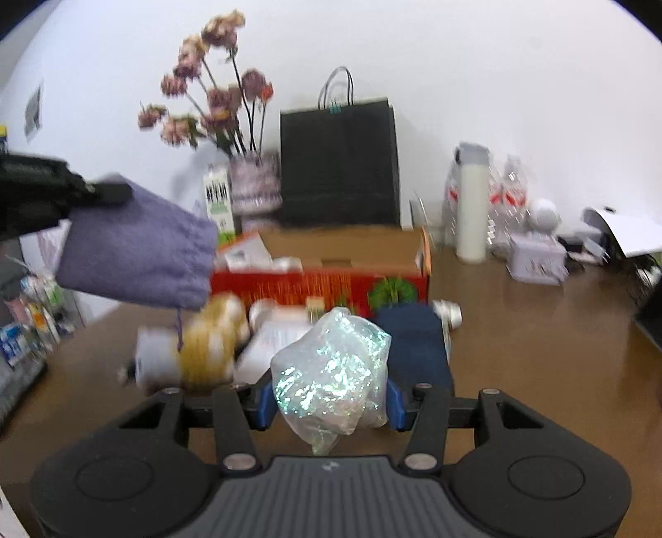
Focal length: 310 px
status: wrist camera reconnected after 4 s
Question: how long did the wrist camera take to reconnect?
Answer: 4 s

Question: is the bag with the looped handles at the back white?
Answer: no, it's black

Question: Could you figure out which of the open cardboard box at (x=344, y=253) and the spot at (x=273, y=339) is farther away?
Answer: The farther one is the open cardboard box.

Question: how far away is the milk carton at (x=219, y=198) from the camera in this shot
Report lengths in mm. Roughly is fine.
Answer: It's roughly 713 mm from the lens.

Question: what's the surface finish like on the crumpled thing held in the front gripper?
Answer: shiny, iridescent and wrinkled

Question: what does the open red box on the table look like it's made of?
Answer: cardboard

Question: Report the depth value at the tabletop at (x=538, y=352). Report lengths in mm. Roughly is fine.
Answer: 281 mm from the camera.

